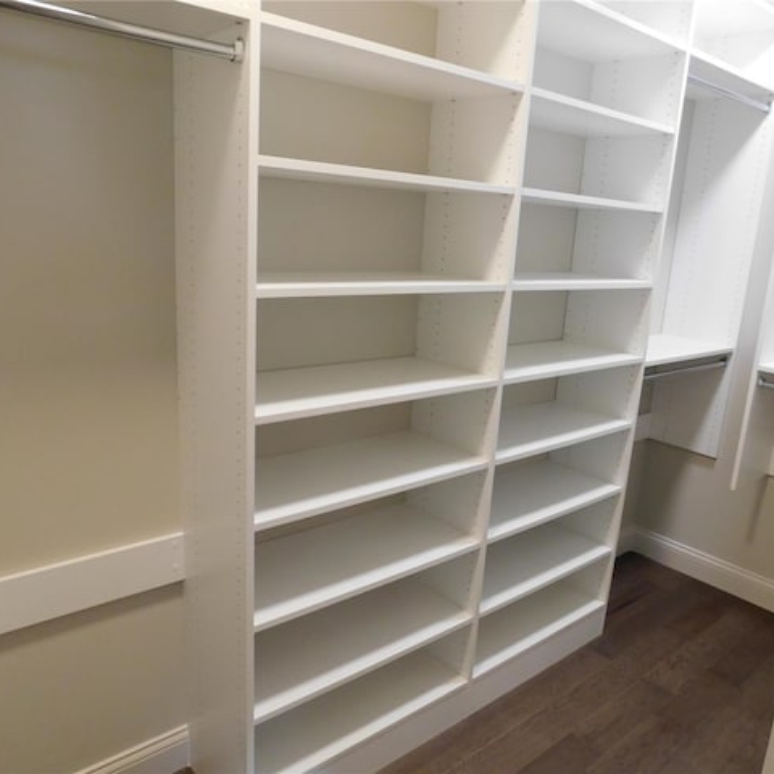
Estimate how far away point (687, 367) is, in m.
2.865
